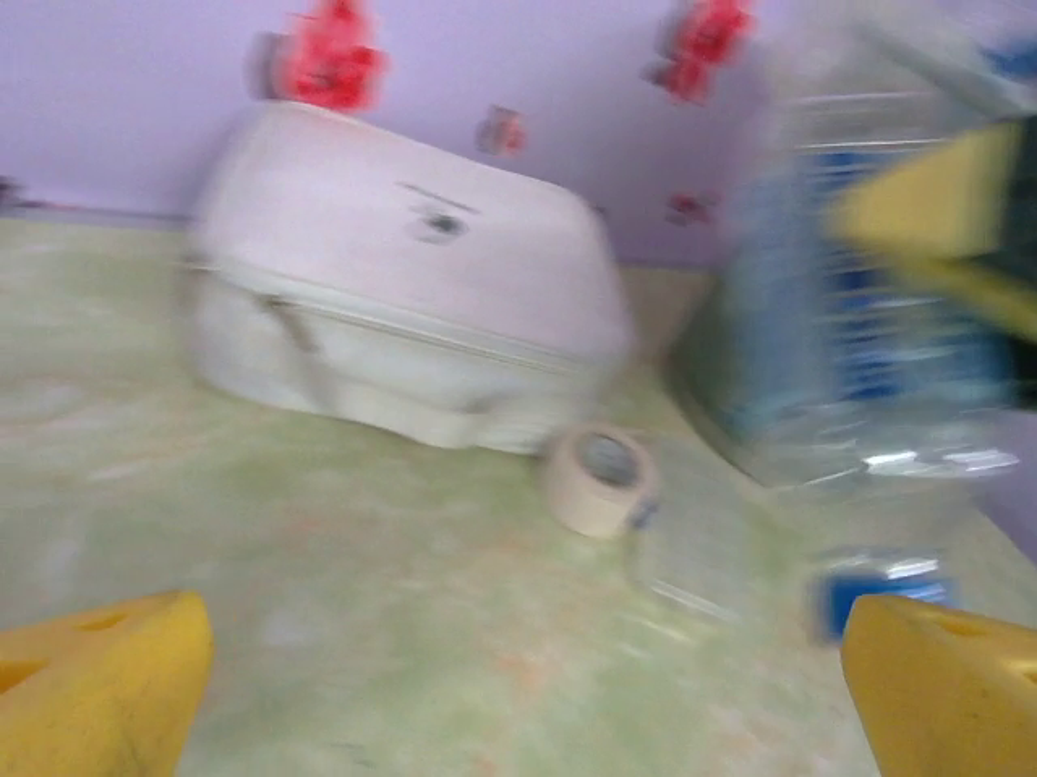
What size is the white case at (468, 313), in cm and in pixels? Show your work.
Physical size ≈ 24.0 cm
Edge pixels: (196, 224), (621, 364)
Apparent size = √((621 − 196)² + (364 − 224)²) = 447 px
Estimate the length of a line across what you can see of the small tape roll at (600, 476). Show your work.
Physical size ≈ 7.1 cm
Edge pixels: (559, 519), (635, 442)
Apparent size = √((635 − 559)² + (519 − 442)²) = 108 px
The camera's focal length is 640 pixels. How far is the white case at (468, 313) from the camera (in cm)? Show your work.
Depth = focal length × physical size ÷ apparent size = 640 × 24.0 ÷ 447 = 34.4 cm
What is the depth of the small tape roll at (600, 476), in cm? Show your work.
Depth = focal length × physical size ÷ apparent size = 640 × 7.1 ÷ 108 = 42.1 cm
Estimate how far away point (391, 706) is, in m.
0.282
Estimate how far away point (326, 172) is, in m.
0.394
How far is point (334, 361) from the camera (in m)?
0.339
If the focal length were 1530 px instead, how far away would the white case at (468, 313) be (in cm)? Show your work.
Depth = focal length × physical size ÷ apparent size = 1530 × 24.0 ÷ 447 = 82.1 cm
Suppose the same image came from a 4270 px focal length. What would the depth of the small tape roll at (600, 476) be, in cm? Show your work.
Depth = focal length × physical size ÷ apparent size = 4270 × 7.1 ÷ 108 = 280.7 cm
